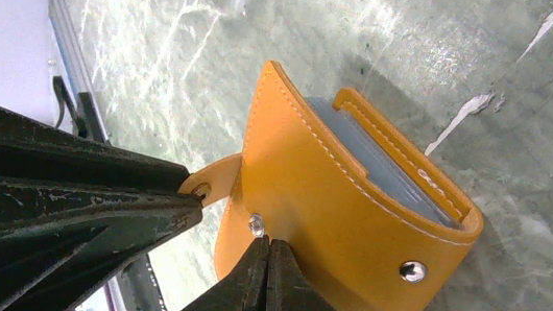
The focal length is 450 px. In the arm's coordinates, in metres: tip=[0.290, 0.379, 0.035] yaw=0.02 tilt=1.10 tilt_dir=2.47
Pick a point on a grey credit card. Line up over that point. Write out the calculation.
Grey credit card: pixel (387, 175)
Going straight down, the gripper lands at: (272, 248)
Error right in the image ≈ 0.035 m
Error up in the image ≈ 0.029 m
Image right, in the arm's axes = (cos(yaw), sin(yaw)) = (cos(0.02), sin(0.02)) = (1.000, 0.020)
Image up, in the arm's axes = (-sin(yaw), cos(yaw)) = (-0.020, 1.000)
Move = error right · image right + error up · image up = 0.035 · (1.000, 0.020) + 0.029 · (-0.020, 1.000) = (0.034, 0.030) m
Target = tip + move = (0.290, 0.379) + (0.034, 0.030) = (0.324, 0.409) m
Length of the move = √(0.034² + 0.030²) = 0.045 m
Lined up already (within 0.02 m)? 0.045 ≥ 0.02, so no
